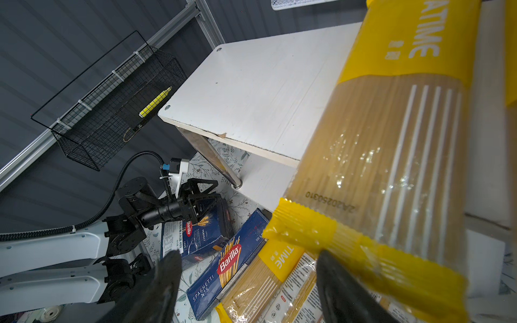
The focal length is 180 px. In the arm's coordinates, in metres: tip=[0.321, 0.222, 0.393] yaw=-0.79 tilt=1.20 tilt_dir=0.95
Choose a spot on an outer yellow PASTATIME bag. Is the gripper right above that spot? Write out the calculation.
Outer yellow PASTATIME bag: pixel (372, 201)
Where the gripper would land: (255, 265)
Error right in the picture ≈ 0.068 m
Error up in the picture ≈ 0.022 m
Picture right, in the arm's axes = (cos(yaw), sin(yaw)) = (cos(-0.79), sin(-0.79)) = (0.704, -0.710)
Picture up, in the arm's axes = (-sin(yaw), cos(yaw)) = (0.710, 0.704)
Move = error right × picture right + error up × picture up = 0.068 × (0.704, -0.710) + 0.022 × (0.710, 0.704) = (0.063, -0.033) m
Goal = tip + move = (0.321, 0.222) + (0.063, -0.033) = (0.384, 0.189) m
Length of the move = √(0.063² + (-0.033)²) = 0.071 m
Lined up (within 0.02 m)? 0.071 ≥ 0.02, so no
